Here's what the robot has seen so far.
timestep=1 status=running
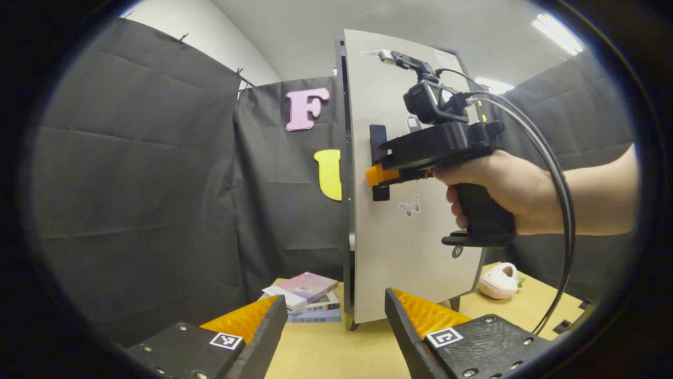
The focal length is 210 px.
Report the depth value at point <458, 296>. about 45.0 cm
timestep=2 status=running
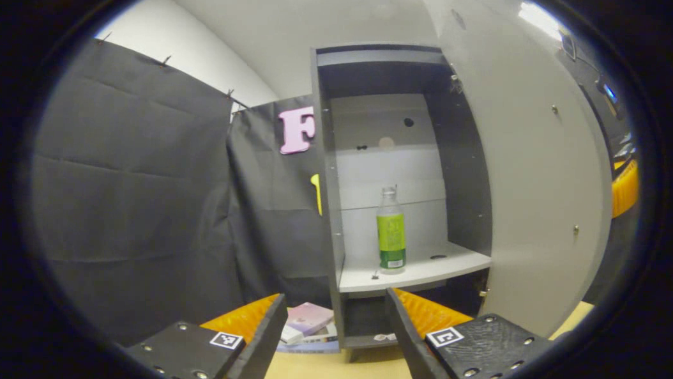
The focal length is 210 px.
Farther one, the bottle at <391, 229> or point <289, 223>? point <289, 223>
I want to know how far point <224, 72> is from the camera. about 158.2 cm
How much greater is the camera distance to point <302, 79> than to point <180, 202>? about 180.5 cm
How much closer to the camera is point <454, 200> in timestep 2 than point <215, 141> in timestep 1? 39.6 cm
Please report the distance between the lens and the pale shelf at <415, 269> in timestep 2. about 42.1 cm
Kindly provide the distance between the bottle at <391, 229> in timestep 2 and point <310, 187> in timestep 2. about 68.7 cm
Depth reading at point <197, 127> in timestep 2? about 89.2 cm
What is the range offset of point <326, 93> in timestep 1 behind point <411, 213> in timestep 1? about 77.6 cm
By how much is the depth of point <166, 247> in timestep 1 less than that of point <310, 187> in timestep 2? 41.6 cm
